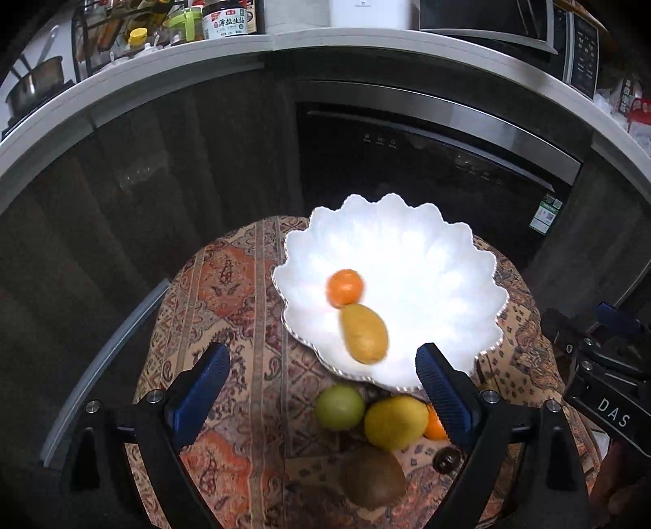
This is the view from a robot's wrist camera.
Estimate how far the spot at (177, 317) lies from the spot at (188, 157) in the physical scene.
(A) 27.0 centimetres (B) 43.8 centimetres
A
Guess how far the spot at (285, 153) is from the lens.
(A) 21.3 centimetres (B) 34.7 centimetres (C) 13.1 centimetres (D) 56.5 centimetres
D
Which is the more faraway one, the spot at (462, 377) or the spot at (447, 159)?
(A) the spot at (447, 159) (B) the spot at (462, 377)
A
